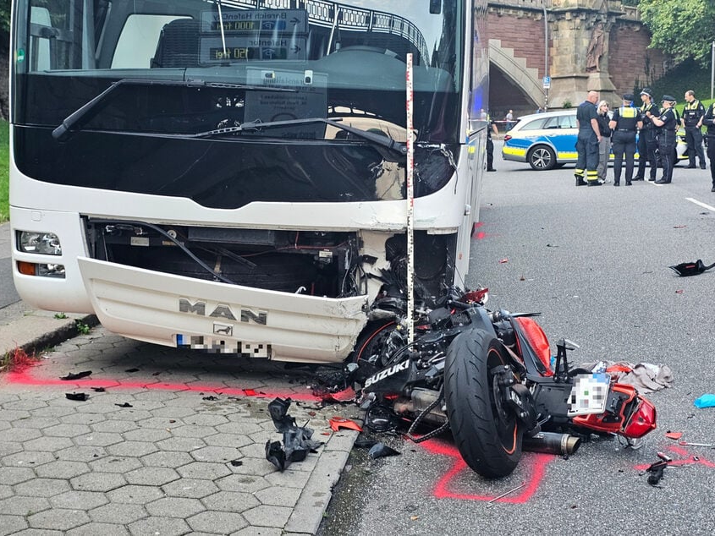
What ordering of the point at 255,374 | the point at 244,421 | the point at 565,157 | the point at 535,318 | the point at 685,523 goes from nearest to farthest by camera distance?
the point at 685,523 < the point at 244,421 < the point at 255,374 < the point at 535,318 < the point at 565,157

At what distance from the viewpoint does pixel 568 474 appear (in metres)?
4.45

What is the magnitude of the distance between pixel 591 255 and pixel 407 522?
767cm

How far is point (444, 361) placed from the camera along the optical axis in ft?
15.3

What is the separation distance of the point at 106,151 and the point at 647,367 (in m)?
3.58

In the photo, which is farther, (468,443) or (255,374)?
(255,374)

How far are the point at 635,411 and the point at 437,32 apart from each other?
238 centimetres

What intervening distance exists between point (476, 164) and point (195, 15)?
4.97 metres

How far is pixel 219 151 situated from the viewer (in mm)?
5319

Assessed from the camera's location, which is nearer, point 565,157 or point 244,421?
point 244,421

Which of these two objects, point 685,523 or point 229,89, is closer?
point 685,523

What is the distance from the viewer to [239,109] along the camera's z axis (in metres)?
5.30

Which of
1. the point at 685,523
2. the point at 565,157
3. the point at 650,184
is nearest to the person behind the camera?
the point at 685,523

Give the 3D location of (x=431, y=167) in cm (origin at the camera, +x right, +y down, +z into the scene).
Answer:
(42, -56, 526)

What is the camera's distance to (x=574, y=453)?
470cm

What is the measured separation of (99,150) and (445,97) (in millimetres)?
2011

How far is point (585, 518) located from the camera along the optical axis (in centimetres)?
395

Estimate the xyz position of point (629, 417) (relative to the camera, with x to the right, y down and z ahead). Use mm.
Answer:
(1314, 723, 4560)

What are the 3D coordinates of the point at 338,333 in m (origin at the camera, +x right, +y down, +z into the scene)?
(-0.11, 0.37, 5.32)

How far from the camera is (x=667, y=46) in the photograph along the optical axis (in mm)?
64334

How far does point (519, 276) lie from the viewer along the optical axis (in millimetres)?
9944

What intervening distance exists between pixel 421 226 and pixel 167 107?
5.23 feet

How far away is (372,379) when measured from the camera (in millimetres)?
5033
